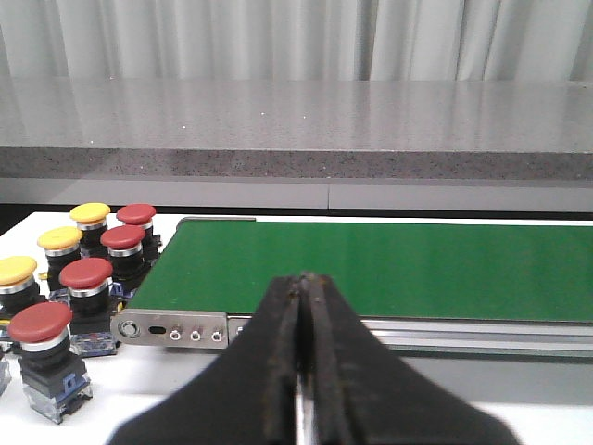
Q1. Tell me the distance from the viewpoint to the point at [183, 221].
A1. Estimated at 0.454 meters.

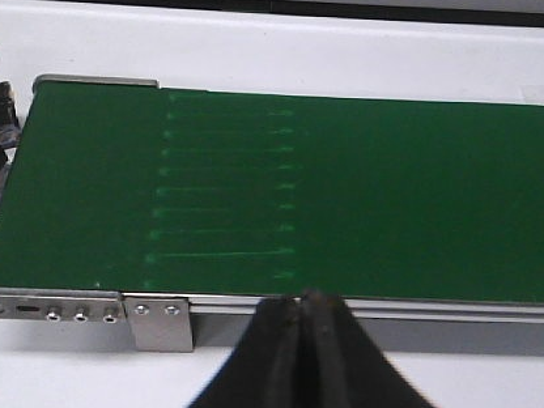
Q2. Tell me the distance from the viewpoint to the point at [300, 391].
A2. Estimated at 0.104 meters.

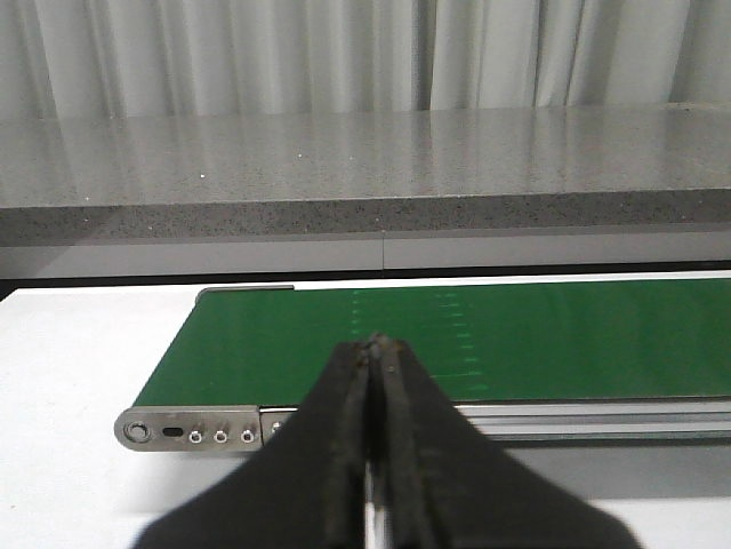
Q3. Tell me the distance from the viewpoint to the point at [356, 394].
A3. Estimated at 0.096 meters.

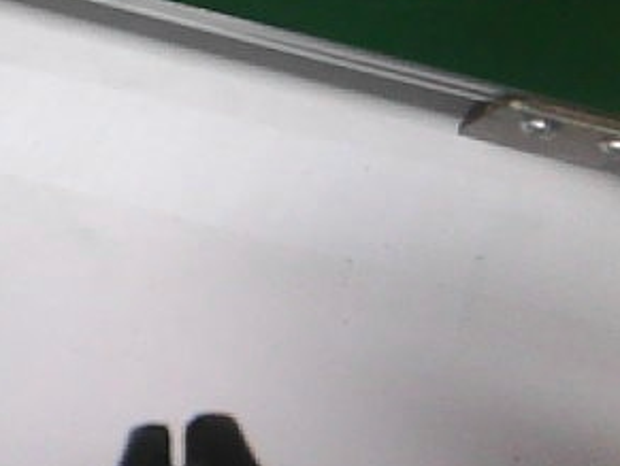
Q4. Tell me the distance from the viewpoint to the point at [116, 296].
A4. Estimated at 0.277 meters.

